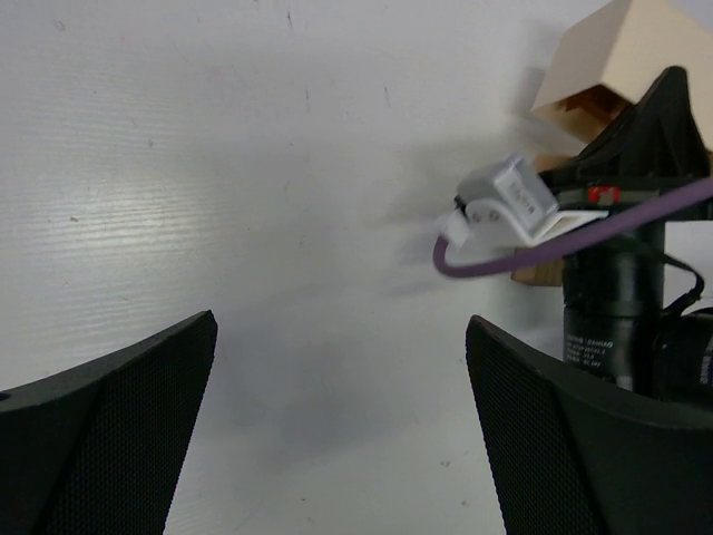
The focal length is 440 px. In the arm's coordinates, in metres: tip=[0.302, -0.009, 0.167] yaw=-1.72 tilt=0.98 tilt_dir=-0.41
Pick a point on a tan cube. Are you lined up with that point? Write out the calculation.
Tan cube: pixel (613, 55)
Spot straight below the gripper: (264, 305)
Offset right in the image ≈ 0.195 m
Offset up in the image ≈ 0.159 m
Image right, in the arm's axes = (cos(yaw), sin(yaw)) = (cos(-1.72), sin(-1.72)) = (-0.149, -0.989)
Image up, in the arm's axes = (-sin(yaw), cos(yaw)) = (0.989, -0.149)
Move = offset right * image right + offset up * image up = 0.195 * (-0.149, -0.989) + 0.159 * (0.989, -0.149) = (0.128, -0.217) m
Target = tip + move = (0.302, -0.009) + (0.128, -0.217) = (0.430, -0.226) m
Distance to move = sqrt(0.128^2 + (-0.217)^2) = 0.252 m
Lined up (within 0.02 m)? 0.252 >= 0.02, so no
